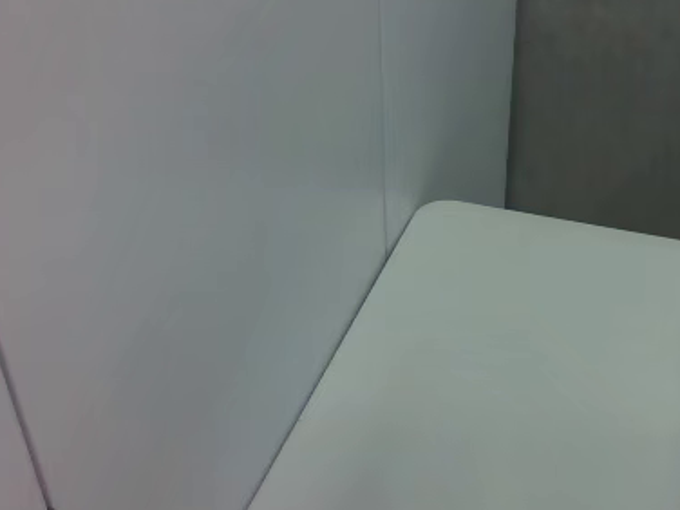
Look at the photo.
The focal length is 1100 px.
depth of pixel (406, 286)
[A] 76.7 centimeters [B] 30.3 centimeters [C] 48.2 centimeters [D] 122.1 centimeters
A
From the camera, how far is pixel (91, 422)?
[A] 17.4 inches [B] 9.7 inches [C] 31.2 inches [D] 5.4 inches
A
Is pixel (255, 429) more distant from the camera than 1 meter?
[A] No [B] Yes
A
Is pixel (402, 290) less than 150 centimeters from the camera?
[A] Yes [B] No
A
